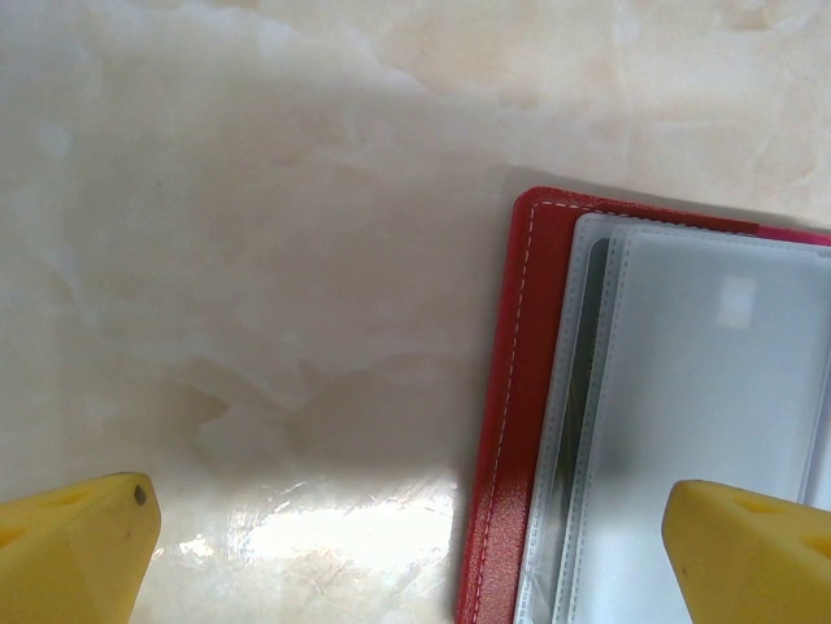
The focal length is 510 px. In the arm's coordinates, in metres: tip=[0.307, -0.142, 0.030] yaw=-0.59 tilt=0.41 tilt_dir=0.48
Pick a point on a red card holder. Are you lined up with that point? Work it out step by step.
Red card holder: pixel (547, 213)
Spot straight below the gripper: (394, 465)
Gap right in the picture ≈ 0.032 m
Gap up in the picture ≈ 0.054 m
Picture right, in the arm's axes = (cos(yaw), sin(yaw)) = (cos(-0.59), sin(-0.59)) = (0.831, -0.556)
Picture up, in the arm's axes = (-sin(yaw), cos(yaw)) = (0.556, 0.831)
Move = gap right · picture right + gap up · picture up = 0.032 · (0.831, -0.556) + 0.054 · (0.556, 0.831) = (0.057, 0.027) m
Goal = tip + move = (0.307, -0.142) + (0.057, 0.027) = (0.364, -0.115) m
Length of the move = √(0.057² + 0.027²) = 0.063 m
Lined up (within 0.02 m)? 0.063 ≥ 0.02, so no
